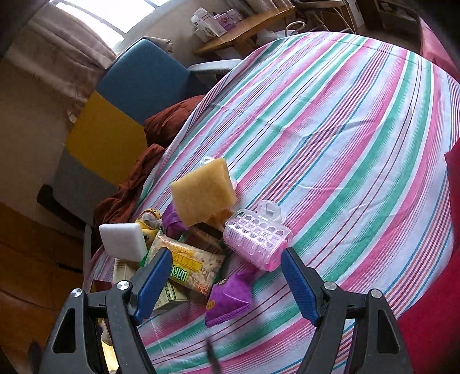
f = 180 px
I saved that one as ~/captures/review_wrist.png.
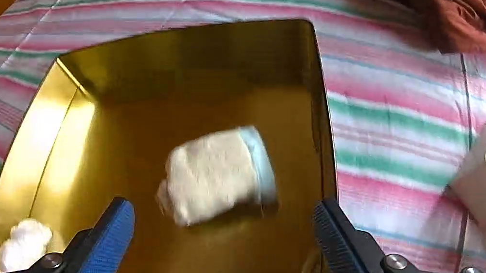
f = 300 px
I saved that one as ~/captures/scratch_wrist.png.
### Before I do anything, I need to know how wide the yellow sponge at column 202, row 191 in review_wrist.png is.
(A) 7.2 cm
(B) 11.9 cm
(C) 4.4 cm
(A) 7.2 cm

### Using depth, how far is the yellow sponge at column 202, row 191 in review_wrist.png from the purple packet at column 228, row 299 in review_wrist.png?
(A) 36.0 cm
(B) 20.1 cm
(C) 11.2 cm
(C) 11.2 cm

